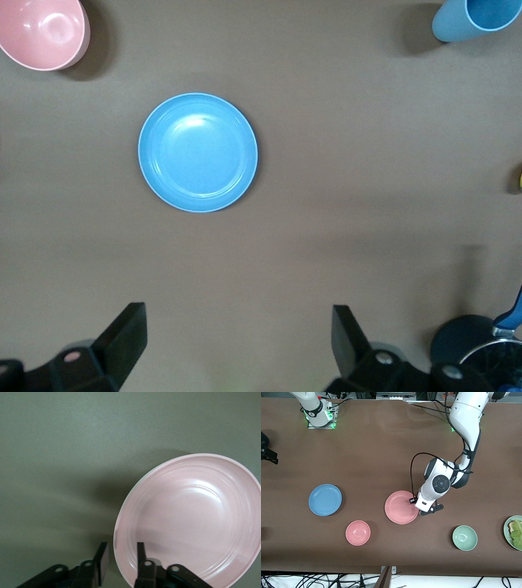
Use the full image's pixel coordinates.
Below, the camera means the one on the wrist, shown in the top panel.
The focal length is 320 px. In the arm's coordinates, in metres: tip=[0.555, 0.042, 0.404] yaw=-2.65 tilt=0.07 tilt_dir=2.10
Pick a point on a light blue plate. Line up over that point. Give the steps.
Light blue plate: at (199, 151)
Going straight down, the gripper lands at: (254, 187)
Offset right in the picture ≈ -0.092 m
Offset up in the picture ≈ 0.065 m
Picture right, in the arm's axes = (cos(yaw), sin(yaw)) = (cos(-2.65), sin(-2.65)) = (-0.882, -0.472)
Picture up, in the arm's axes = (-sin(yaw), cos(yaw)) = (0.472, -0.882)
Move = offset right × picture right + offset up × picture up = -0.092 × (-0.882, -0.472) + 0.065 × (0.472, -0.882) = (0.112, -0.014) m
Goal = tip + move = (0.555, 0.042) + (0.112, -0.014) = (0.667, 0.028) m
Distance to move = √(0.112² + (-0.014)²) = 0.113 m
Lined up before moving (within 0.02 m)? 0.113 ≥ 0.02, so no
